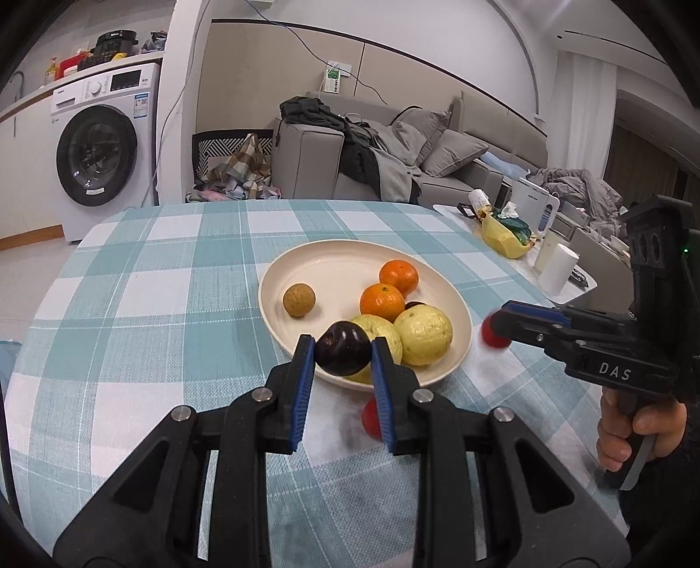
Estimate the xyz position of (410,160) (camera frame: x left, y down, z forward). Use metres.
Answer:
(-0.466, -0.789, 1.698)

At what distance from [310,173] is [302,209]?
90.5 cm

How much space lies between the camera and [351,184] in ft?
4.853

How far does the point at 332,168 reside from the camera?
1.347m

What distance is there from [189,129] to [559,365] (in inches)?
81.49

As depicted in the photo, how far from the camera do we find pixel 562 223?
1.098 meters

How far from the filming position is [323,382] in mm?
214

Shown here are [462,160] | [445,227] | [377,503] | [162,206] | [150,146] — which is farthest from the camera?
[462,160]

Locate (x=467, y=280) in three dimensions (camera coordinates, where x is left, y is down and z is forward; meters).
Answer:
(-0.198, 0.009, 0.395)

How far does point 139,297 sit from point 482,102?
3.235m

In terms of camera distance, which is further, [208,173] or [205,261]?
[208,173]

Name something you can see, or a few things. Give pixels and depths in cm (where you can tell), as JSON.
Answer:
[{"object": "yellow bag", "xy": [503, 234], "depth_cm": 76.9}, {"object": "dark purple plum", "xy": [344, 354], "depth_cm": 12.4}, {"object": "cream plate", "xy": [324, 267], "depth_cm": 34.2}, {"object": "washing machine", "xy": [101, 149]}, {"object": "sofa", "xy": [446, 186], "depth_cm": 166.9}, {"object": "white cup", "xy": [558, 269], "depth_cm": 61.0}]

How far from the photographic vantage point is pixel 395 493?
0.462 ft

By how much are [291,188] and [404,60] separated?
185.8 centimetres

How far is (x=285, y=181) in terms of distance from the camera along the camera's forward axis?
157.2cm

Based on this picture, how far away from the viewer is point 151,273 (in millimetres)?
283

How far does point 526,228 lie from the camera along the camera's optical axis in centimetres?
83.8

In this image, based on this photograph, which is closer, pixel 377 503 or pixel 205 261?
pixel 377 503
